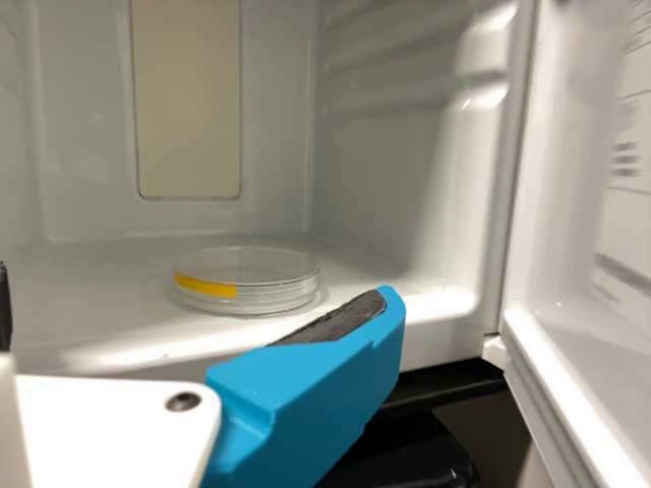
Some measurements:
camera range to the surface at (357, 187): 411 millimetres
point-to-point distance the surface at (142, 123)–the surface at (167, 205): 78 millimetres
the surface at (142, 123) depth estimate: 420 millimetres
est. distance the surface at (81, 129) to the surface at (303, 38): 224 millimetres
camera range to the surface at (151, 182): 435 millimetres
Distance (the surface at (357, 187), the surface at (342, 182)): 29 millimetres
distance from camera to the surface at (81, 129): 409 millimetres
